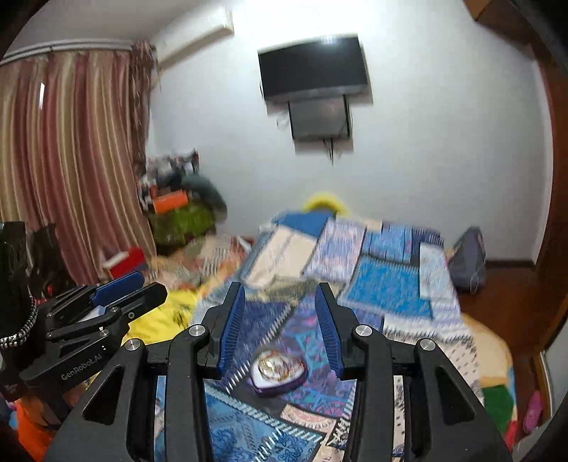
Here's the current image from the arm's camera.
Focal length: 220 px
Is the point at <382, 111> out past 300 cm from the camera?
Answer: no
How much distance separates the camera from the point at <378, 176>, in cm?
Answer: approx. 132.2 cm
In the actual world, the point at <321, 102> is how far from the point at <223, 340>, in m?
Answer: approx. 1.458 m
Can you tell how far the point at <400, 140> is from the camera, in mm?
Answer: approx. 1162 mm
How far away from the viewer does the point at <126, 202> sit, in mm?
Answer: approx. 1551 mm
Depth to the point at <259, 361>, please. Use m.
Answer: approx. 0.330 m
